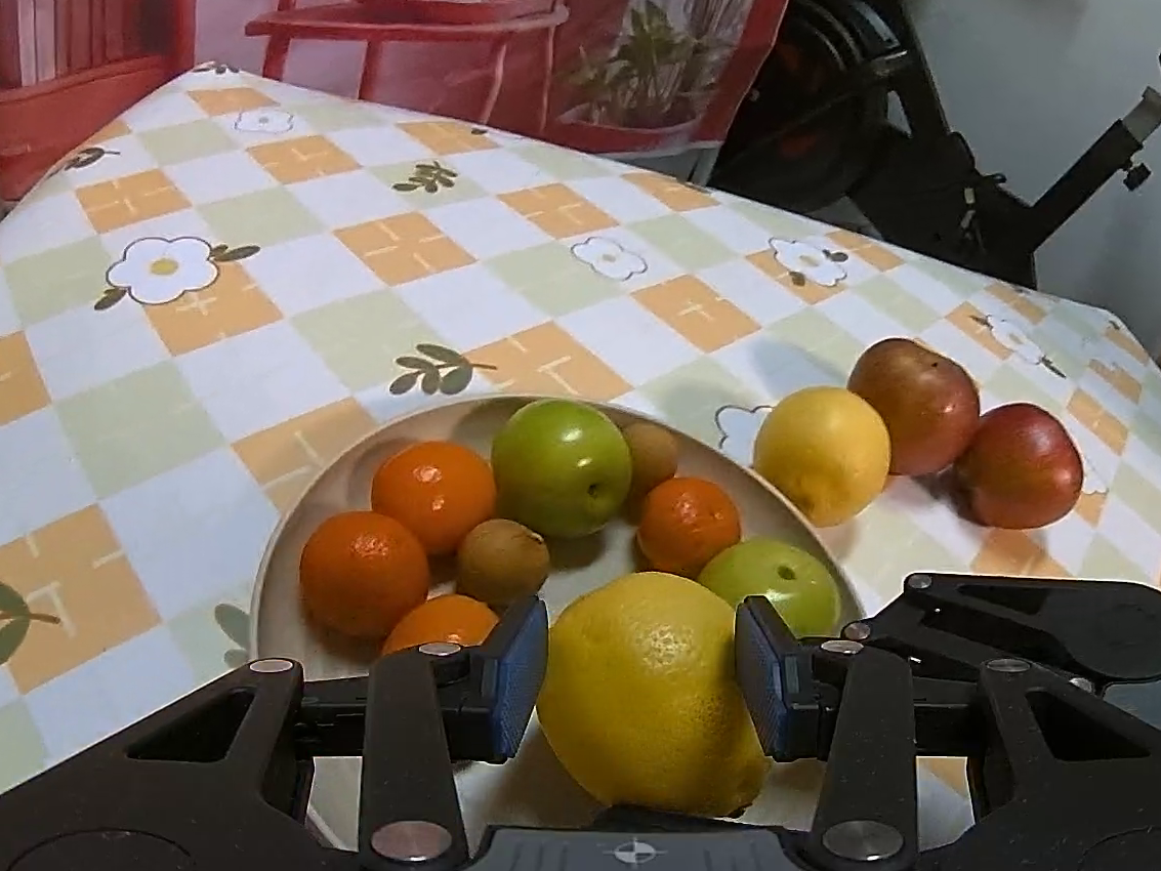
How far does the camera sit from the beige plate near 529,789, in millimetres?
197 mm
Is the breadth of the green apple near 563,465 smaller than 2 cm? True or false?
false
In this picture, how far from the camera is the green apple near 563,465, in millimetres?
243 mm
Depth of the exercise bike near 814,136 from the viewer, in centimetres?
138.8 cm
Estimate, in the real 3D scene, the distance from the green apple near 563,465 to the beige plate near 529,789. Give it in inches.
4.0 in
